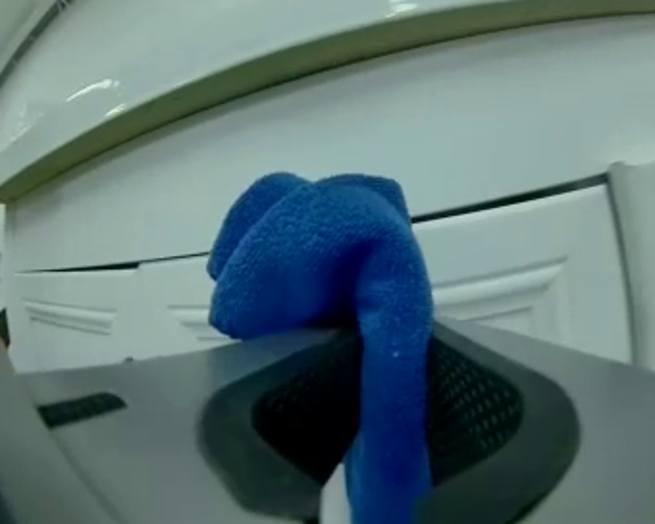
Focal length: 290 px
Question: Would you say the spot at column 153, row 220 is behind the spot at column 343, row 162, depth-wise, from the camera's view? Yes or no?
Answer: Yes.

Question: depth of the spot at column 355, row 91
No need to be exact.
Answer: Approx. 14 centimetres.

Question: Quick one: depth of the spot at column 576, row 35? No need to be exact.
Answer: Approx. 9 centimetres.

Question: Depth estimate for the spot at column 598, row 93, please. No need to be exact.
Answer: Approx. 9 centimetres.

